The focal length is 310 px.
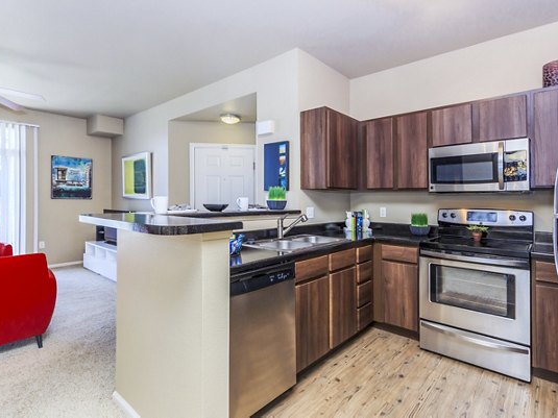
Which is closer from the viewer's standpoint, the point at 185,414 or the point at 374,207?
the point at 185,414

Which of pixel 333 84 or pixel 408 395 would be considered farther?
pixel 333 84

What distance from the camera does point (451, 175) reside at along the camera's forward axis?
8.89ft

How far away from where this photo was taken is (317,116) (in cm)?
291

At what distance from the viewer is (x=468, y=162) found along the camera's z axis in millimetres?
2615

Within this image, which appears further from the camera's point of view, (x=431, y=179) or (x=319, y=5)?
(x=431, y=179)

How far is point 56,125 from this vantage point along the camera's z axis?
18.6 feet

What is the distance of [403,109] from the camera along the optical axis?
11.0 feet

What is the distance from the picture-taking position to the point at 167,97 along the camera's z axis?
4631 mm

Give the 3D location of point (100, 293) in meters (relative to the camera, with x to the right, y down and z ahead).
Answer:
(-2.37, 1.13, 4.16)

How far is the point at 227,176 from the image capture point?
491 cm

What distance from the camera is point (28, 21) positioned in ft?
8.74

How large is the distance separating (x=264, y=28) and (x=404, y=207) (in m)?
2.28

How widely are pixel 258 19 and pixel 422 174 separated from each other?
6.64 ft

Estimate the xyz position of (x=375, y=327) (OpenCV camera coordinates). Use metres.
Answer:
(0.96, 1.18, 3.00)

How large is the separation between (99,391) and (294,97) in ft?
9.39

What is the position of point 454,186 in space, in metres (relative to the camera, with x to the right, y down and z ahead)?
(1.57, -0.20, 2.69)

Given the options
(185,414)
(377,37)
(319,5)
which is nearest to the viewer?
(185,414)

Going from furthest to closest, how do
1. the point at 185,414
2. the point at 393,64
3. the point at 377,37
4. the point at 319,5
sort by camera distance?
the point at 393,64
the point at 377,37
the point at 319,5
the point at 185,414

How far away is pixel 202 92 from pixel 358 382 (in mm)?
3823

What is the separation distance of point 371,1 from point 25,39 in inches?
124

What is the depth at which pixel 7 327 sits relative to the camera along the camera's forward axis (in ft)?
8.16

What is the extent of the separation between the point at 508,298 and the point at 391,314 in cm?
94
